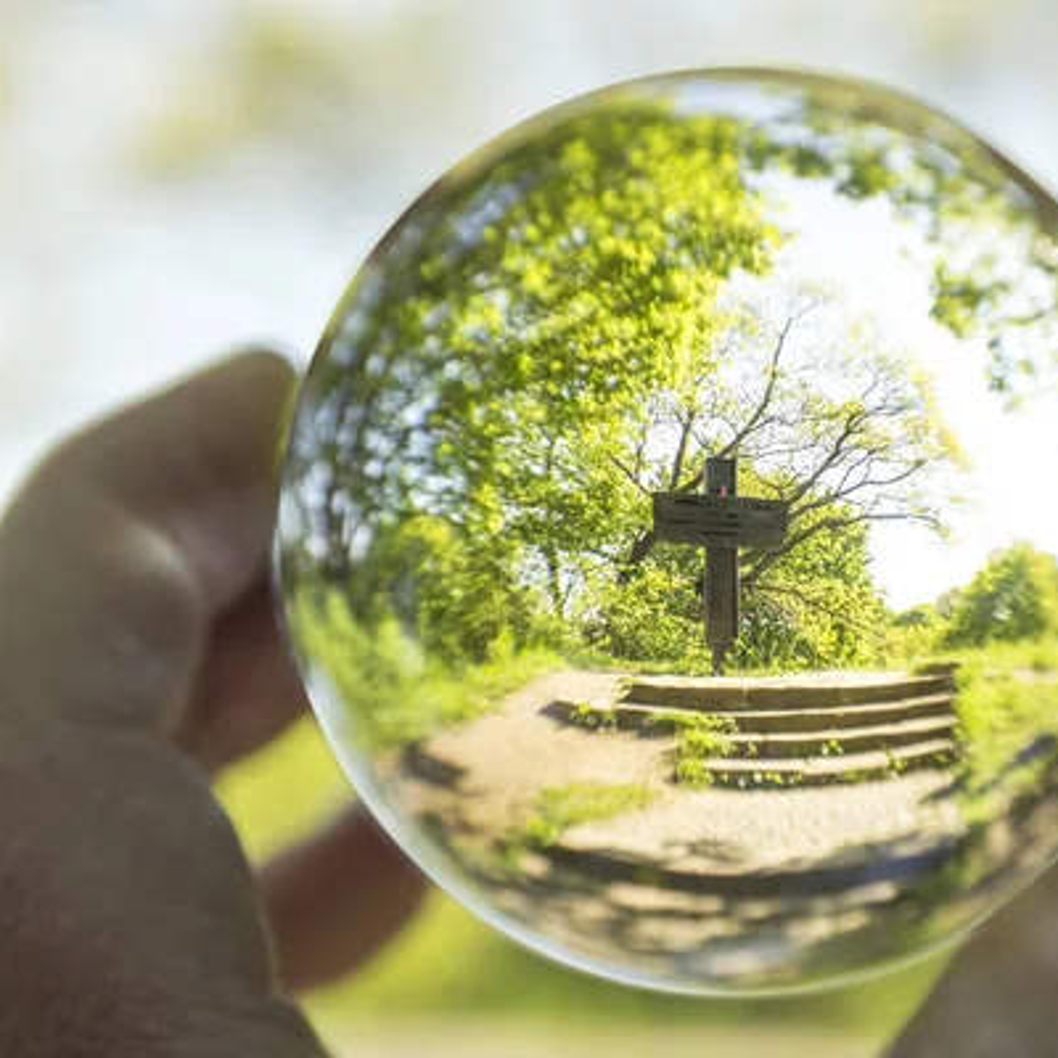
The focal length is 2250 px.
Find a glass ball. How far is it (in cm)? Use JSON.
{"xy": [739, 532], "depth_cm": 18.7}
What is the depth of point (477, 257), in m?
0.199
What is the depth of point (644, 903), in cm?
20.3
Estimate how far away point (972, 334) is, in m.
0.193
